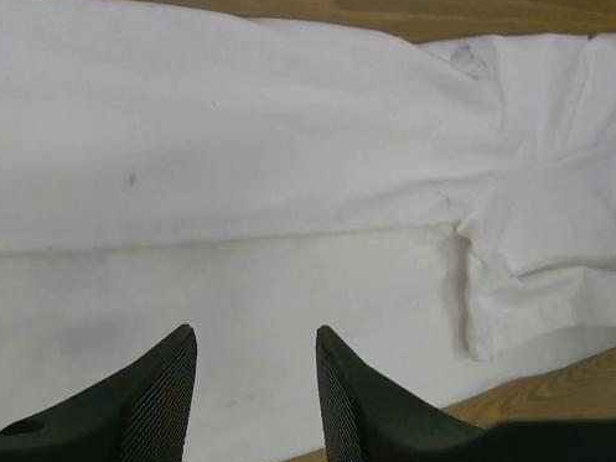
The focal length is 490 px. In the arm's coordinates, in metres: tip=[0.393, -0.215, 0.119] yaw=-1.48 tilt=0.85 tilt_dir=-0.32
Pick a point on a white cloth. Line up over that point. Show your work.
White cloth: at (62, 135)
Going straight down, the gripper lands at: (177, 293)
Offset right in the picture ~ -0.049 m
Offset up in the picture ~ 0.073 m
Picture right, in the arm's axes = (cos(yaw), sin(yaw)) = (cos(-1.48), sin(-1.48)) = (0.091, -0.996)
Picture up, in the arm's axes = (-sin(yaw), cos(yaw)) = (0.996, 0.091)
Move = offset right * picture right + offset up * picture up = -0.049 * (0.091, -0.996) + 0.073 * (0.996, 0.091) = (0.068, 0.055) m
Goal = tip + move = (0.393, -0.215) + (0.068, 0.055) = (0.461, -0.160) m
Distance to move = sqrt(0.068**2 + 0.055**2) = 0.087 m
Lined up to begin with (within 0.02 m)? 0.087 >= 0.02, so no
